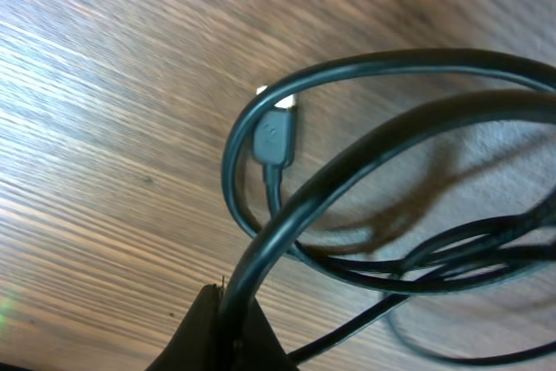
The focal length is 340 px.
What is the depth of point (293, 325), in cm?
21.1
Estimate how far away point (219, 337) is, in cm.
7.1
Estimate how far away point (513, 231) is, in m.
0.140
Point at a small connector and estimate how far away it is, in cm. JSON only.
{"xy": [275, 127], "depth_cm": 11.5}
